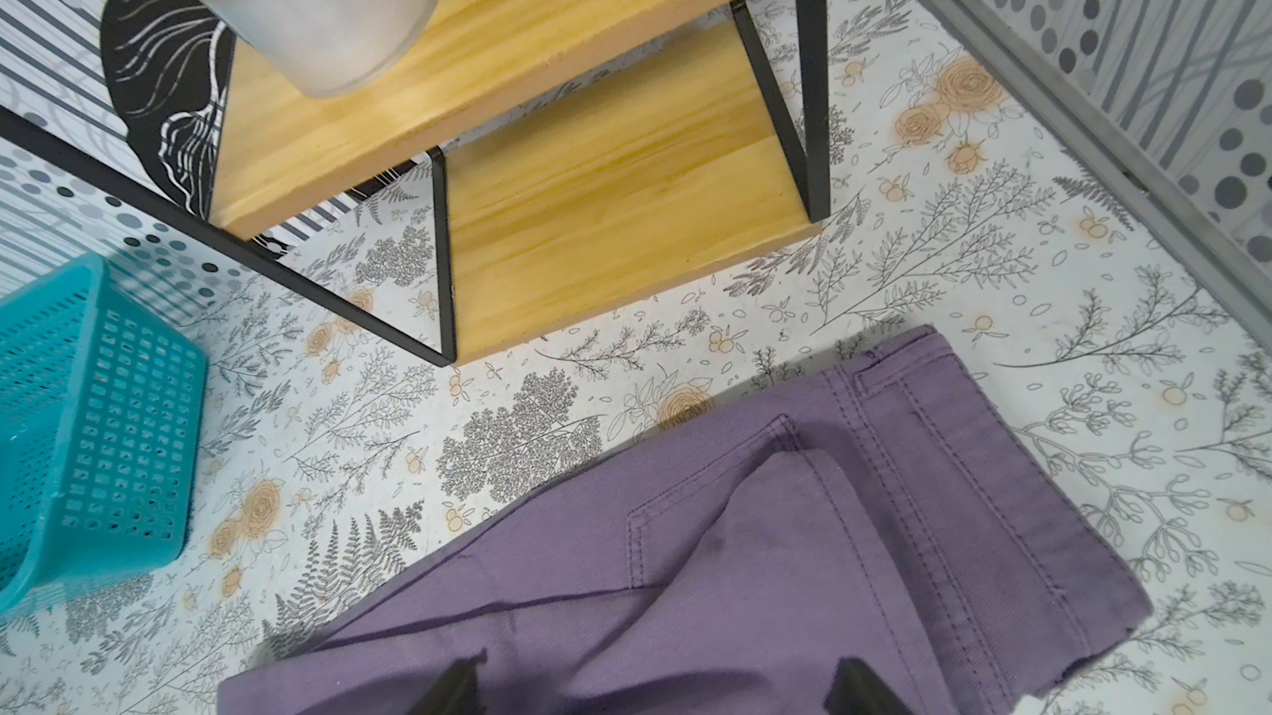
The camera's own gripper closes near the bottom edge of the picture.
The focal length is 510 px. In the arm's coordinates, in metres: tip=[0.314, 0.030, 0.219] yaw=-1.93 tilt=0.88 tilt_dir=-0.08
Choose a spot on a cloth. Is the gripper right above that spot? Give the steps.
Cloth: pixel (841, 517)
Going straight down, the gripper lands at: (778, 636)
Offset right in the picture ≈ 0.038 m
Offset up in the picture ≈ 0.050 m
Picture right, in the arm's axes = (cos(yaw), sin(yaw)) = (cos(-1.93), sin(-1.93)) = (-0.352, -0.936)
Picture up, in the arm's axes = (-sin(yaw), cos(yaw)) = (0.936, -0.352)
Move = offset right · picture right + offset up · picture up = 0.038 · (-0.352, -0.936) + 0.050 · (0.936, -0.352) = (0.033, -0.053) m
Target = tip + move = (0.314, 0.030) + (0.033, -0.053) = (0.347, -0.023) m
Length of the move = √(0.033² + (-0.053)²) = 0.062 m
Lined up (within 0.02 m)? 0.062 ≥ 0.02, so no
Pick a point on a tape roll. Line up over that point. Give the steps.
Tape roll: pixel (333, 8)
Going straight down, the gripper lands at: (778, 636)
Offset right in the picture ≈ -0.141 m
Offset up in the picture ≈ 0.229 m
Picture right, in the arm's axes = (cos(yaw), sin(yaw)) = (cos(-1.93), sin(-1.93)) = (-0.352, -0.936)
Picture up, in the arm's axes = (-sin(yaw), cos(yaw)) = (0.936, -0.352)
Move = offset right · picture right + offset up · picture up = -0.141 · (-0.352, -0.936) + 0.229 · (0.936, -0.352) = (0.264, 0.051) m
Target = tip + move = (0.314, 0.030) + (0.264, 0.051) = (0.578, 0.081) m
Length of the move = √(0.264² + 0.051²) = 0.269 m
Lined up to begin with (within 0.02 m)? 0.269 ≥ 0.02, so no
